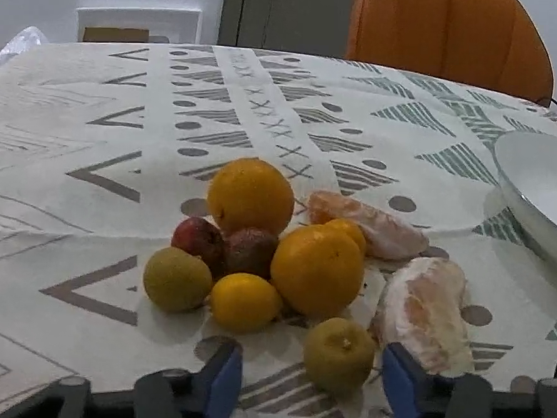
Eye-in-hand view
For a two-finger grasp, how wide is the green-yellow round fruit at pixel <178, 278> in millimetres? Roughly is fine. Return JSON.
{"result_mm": 27}

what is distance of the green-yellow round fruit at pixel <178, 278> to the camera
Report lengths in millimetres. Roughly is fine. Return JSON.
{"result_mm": 176}

